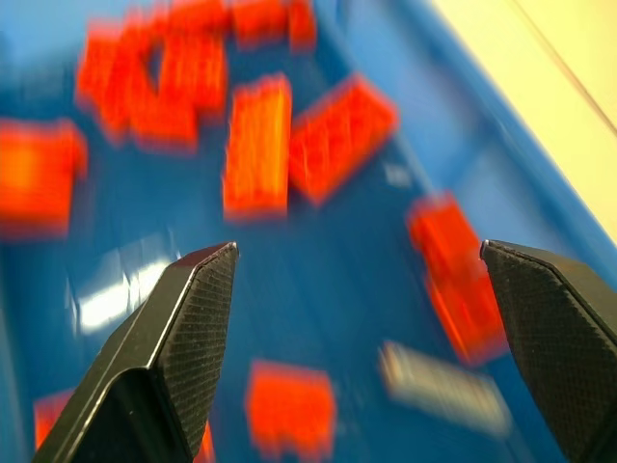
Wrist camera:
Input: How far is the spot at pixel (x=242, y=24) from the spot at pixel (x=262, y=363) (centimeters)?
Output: About 18.7 centimeters.
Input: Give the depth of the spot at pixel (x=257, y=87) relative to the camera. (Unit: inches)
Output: About 8.3 inches.
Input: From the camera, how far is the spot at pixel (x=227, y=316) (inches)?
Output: About 3.6 inches.
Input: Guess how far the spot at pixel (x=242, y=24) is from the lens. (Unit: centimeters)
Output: About 22.1 centimeters.
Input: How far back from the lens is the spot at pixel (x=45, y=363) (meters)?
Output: About 0.159 meters.
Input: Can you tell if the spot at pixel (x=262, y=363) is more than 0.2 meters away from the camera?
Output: No.
